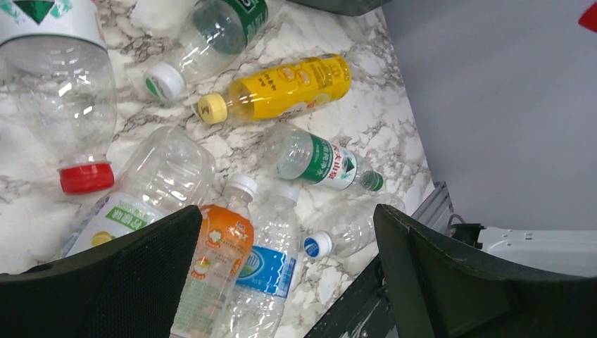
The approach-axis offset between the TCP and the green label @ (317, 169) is 16.0 cm.
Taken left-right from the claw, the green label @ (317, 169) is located 2.9 cm right.
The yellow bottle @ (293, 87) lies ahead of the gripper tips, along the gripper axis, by 22.5 cm.
